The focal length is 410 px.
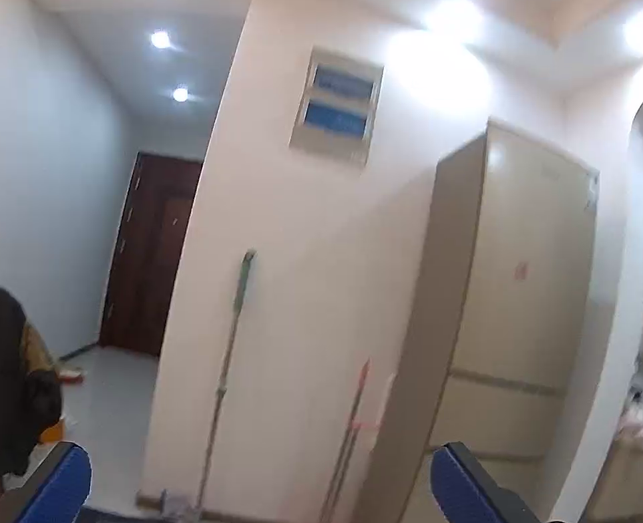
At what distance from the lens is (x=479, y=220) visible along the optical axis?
3.913 ft

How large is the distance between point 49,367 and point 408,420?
1252 millimetres

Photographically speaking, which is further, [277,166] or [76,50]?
[76,50]

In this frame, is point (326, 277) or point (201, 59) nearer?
point (326, 277)

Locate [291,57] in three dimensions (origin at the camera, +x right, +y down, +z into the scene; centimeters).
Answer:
(-10.1, -90.2, 164.3)

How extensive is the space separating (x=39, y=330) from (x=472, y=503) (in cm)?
329.1

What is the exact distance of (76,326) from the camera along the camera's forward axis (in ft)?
10.636

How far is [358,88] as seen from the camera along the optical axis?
5.492ft

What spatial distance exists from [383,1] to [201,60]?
1.410 metres

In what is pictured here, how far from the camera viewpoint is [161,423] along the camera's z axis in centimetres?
146.8

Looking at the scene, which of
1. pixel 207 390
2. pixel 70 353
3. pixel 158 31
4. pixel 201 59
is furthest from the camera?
pixel 70 353

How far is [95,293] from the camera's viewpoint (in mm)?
3619

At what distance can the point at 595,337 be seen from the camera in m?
1.425

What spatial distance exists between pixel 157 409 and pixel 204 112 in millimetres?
2819

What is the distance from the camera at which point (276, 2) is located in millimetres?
1650

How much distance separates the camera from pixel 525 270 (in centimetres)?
120.3

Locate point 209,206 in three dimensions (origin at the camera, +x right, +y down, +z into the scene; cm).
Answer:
(-42.8, -22.3, 155.5)

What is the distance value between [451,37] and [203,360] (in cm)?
190.4

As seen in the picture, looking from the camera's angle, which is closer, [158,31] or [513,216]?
[513,216]

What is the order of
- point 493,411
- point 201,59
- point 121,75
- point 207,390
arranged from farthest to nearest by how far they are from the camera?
point 121,75, point 201,59, point 207,390, point 493,411

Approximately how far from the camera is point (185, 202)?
13.340 feet

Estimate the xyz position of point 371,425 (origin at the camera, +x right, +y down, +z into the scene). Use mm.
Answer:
(220, 666, 1591)

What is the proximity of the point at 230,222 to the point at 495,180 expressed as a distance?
0.974 m
